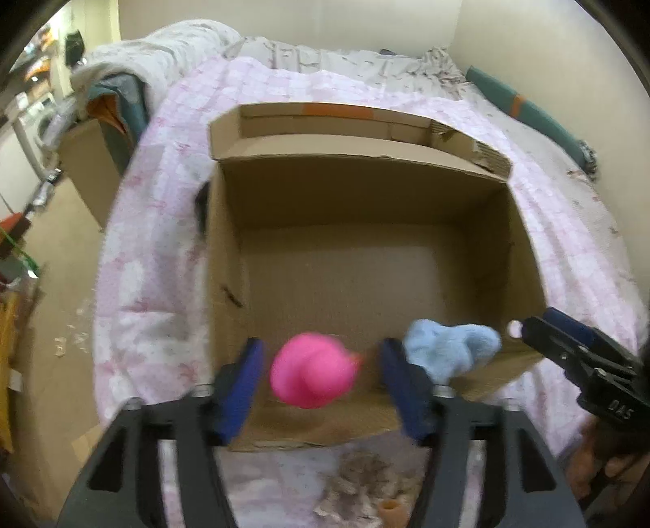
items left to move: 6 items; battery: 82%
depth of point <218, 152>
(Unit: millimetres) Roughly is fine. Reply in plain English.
Around 152 mm.
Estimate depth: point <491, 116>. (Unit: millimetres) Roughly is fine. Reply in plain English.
Roughly 747 mm.
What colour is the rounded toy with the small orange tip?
Bright pink
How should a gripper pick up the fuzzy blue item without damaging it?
Squeeze it gently around the middle
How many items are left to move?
There are 6 items left to move.
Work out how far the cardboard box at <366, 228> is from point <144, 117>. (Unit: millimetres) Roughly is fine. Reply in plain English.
I'd say 429 mm.
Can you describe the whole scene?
An open cardboard box sits on a bed covered with a pale patterned cloth, and a pink toy and a fuzzy blue item are near its front edge. A gripper with two blue-tipped fingers reaches in from the bottom of the view. Another dark gripping tool is at the right, and a cluttered floor is visible on the left.
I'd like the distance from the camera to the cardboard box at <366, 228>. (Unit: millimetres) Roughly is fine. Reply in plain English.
About 266 mm from the camera.
